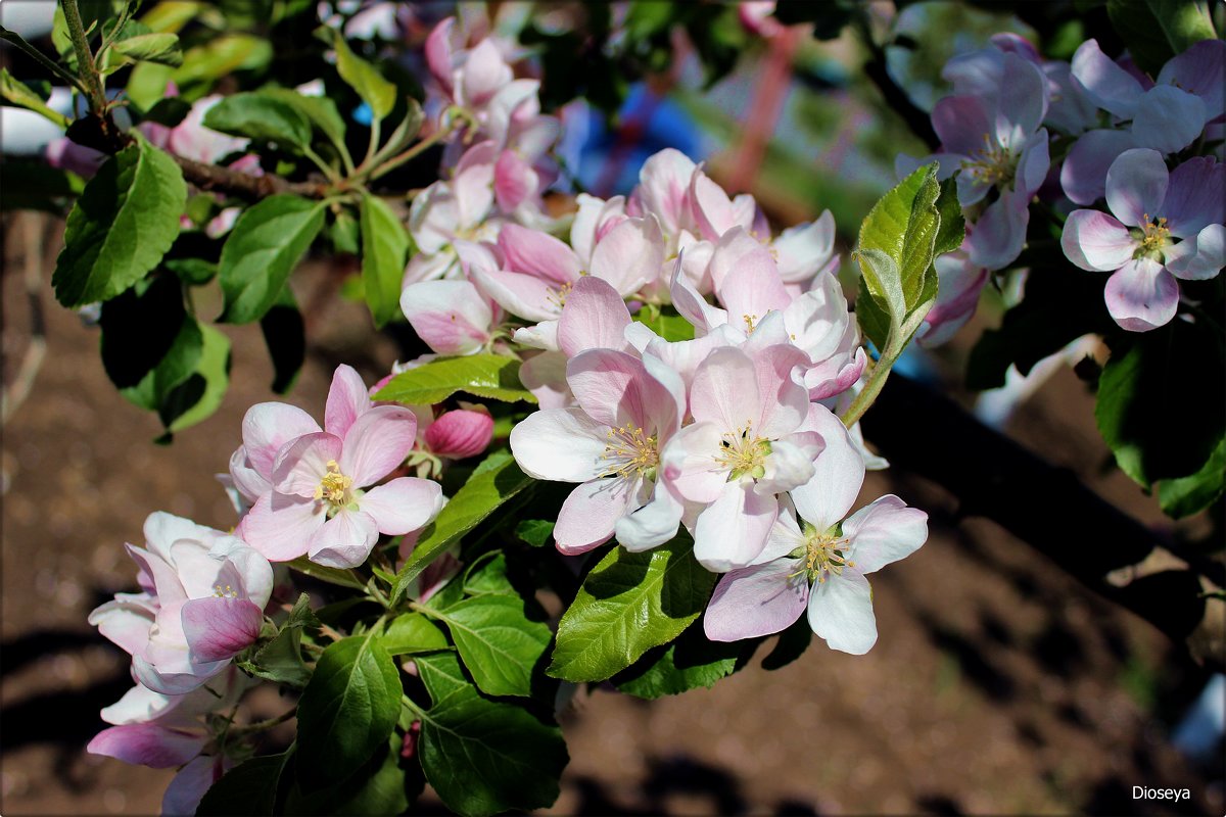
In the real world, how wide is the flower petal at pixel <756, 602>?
1.3 cm
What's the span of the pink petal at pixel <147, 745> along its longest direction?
2.3 cm
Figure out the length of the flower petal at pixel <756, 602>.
2.0 cm
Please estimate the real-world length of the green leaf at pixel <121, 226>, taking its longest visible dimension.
3.9 cm
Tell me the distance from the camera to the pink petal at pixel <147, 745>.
27.3 cm
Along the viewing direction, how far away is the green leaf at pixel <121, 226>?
29.7 cm
